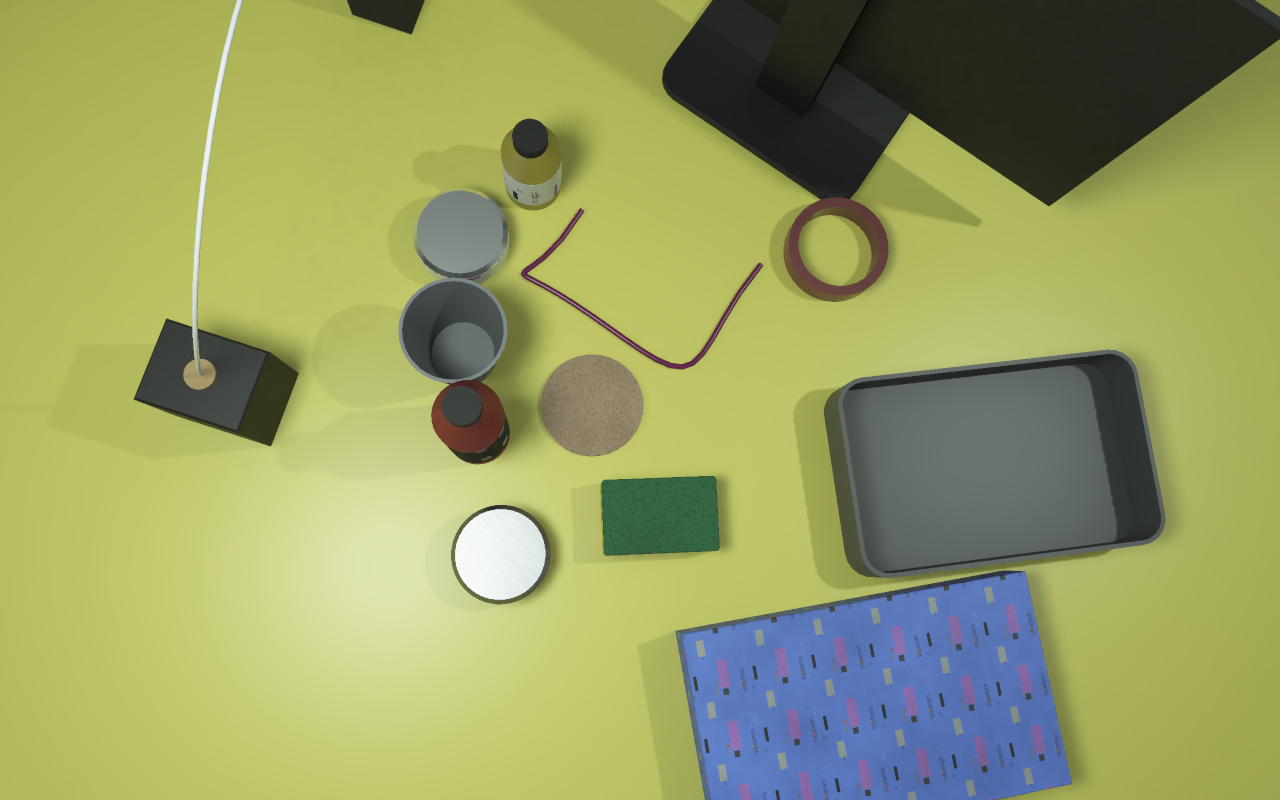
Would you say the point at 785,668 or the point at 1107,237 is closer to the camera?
the point at 785,668

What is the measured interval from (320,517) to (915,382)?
556mm

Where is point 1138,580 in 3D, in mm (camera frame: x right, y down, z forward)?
(463, 168, 997)

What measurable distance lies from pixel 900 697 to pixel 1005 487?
0.225 metres

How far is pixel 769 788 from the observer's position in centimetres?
89.4

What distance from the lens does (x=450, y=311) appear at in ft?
3.121

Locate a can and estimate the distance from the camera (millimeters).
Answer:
[500,554], 922 millimeters

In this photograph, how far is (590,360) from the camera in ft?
3.232

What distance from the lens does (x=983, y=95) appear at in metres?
0.876

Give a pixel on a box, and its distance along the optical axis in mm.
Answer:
(878, 698), 912 mm

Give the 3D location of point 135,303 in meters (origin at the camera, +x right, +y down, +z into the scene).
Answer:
(-0.453, -0.087, 0.966)

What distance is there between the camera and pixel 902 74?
3.013ft

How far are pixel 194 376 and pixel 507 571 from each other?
30.0 centimetres

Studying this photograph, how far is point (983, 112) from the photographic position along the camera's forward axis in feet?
2.940

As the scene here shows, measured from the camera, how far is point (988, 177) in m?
1.046

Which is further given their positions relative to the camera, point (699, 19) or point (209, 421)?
point (699, 19)

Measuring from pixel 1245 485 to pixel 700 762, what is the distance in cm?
57.9

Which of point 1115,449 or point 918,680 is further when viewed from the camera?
point 1115,449

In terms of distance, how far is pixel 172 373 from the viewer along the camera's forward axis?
2.815 ft
